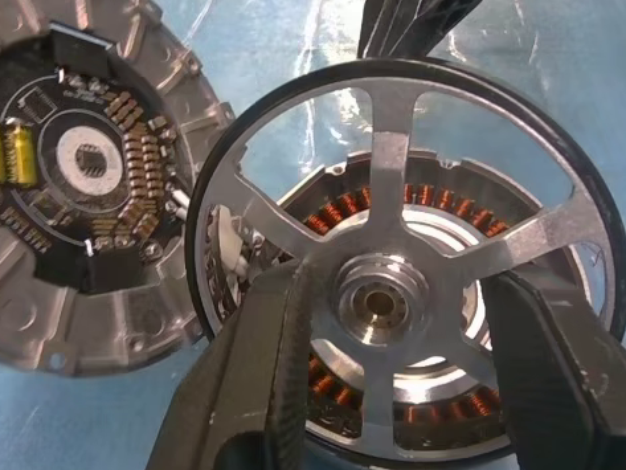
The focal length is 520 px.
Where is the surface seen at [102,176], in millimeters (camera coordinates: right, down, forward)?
(-47, -13, 117)

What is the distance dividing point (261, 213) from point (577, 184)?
55mm

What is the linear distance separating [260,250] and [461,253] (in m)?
0.060

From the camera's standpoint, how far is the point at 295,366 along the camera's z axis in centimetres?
7.0

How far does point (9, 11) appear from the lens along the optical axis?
0.337ft

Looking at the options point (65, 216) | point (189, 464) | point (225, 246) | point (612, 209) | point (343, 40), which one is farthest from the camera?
point (343, 40)

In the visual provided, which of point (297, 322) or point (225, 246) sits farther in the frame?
point (225, 246)

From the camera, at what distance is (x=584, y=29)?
254 mm

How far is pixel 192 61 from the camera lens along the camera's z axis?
0.143 m

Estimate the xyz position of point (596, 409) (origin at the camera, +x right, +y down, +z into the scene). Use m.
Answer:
(0.033, 0.020, 0.058)

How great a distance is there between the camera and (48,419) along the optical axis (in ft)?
0.513

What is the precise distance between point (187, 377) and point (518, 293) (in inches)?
2.00

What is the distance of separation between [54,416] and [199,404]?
11.7 centimetres

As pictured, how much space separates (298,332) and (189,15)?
24.4cm

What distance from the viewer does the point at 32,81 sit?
0.107 meters

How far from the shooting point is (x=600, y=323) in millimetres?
70

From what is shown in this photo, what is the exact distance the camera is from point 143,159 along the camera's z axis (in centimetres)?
12.7

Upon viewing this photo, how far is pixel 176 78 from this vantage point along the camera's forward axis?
0.137 metres

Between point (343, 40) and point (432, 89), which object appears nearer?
point (432, 89)

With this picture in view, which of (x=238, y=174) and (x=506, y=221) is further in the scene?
(x=506, y=221)

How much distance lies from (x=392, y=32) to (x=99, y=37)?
0.248 ft

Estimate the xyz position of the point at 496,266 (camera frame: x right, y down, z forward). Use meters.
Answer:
(0.032, 0.006, 0.088)

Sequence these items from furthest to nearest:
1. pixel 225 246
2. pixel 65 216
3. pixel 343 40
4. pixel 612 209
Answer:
pixel 343 40 > pixel 225 246 > pixel 65 216 > pixel 612 209
